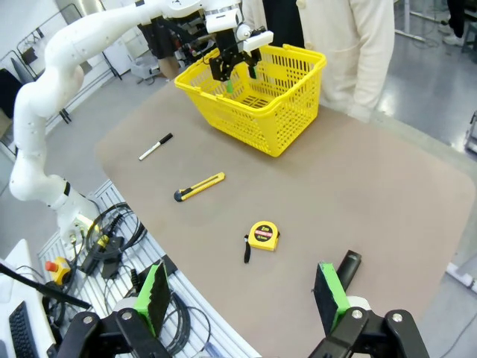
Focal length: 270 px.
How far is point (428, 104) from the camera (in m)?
1.808
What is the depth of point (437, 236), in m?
0.443
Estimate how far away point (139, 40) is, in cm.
411.6
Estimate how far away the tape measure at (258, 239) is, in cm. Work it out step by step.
Actual span ≈ 7.4 cm
Edges: (246, 245), (277, 230)
Apparent span = √((277 − 246)² + (245 − 230)²) = 34 px
Depth = focal length × actual span ÷ apparent span = 270 × 7.4 ÷ 34 = 58.8 cm
